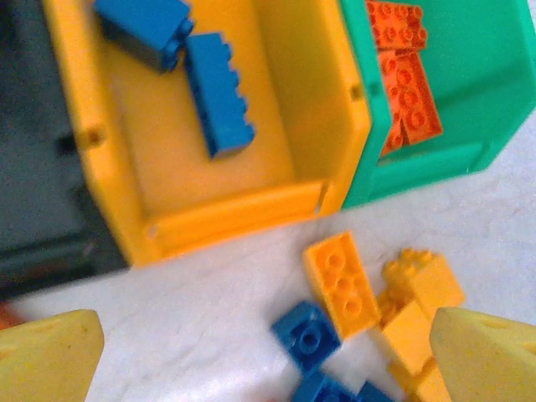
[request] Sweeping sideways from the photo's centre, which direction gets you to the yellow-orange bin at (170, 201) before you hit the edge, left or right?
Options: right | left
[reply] left
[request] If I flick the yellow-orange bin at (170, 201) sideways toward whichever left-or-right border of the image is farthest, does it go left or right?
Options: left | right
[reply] right
